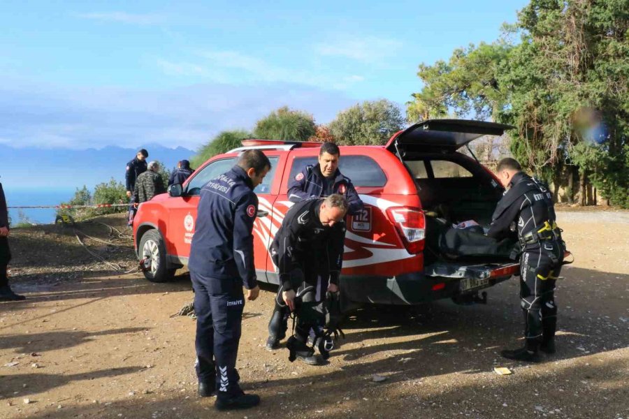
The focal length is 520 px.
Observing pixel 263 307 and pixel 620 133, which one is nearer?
pixel 263 307

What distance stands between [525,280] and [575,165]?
16.6 meters

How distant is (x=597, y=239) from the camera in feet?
37.4

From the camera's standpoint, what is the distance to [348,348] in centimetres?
486

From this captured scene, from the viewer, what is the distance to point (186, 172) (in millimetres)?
10266

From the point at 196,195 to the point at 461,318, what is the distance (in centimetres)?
340

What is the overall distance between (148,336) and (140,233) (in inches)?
97.3

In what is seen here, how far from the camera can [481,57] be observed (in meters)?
27.2

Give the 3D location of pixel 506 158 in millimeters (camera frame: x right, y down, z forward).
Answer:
(1716, -453, 4688)

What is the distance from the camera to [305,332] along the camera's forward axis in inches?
171

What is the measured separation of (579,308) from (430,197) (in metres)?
2.22

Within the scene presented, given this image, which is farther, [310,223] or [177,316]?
[177,316]

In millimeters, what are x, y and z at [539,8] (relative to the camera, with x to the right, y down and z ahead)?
(8261, -7387, 19266)

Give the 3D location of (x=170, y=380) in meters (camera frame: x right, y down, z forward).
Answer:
(-1.14, 1.35, 4.14)

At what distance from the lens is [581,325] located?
5512 mm

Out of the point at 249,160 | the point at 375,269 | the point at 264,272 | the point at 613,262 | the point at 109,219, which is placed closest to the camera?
the point at 249,160

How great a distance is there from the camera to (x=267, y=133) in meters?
20.9

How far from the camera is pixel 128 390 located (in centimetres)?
396

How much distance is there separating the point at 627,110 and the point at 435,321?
15.5 metres

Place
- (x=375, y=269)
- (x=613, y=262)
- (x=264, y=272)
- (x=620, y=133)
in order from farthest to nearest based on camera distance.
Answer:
(x=620, y=133), (x=613, y=262), (x=264, y=272), (x=375, y=269)

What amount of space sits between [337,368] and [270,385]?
625mm

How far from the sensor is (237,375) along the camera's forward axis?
362 cm

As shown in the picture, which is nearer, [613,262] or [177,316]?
[177,316]
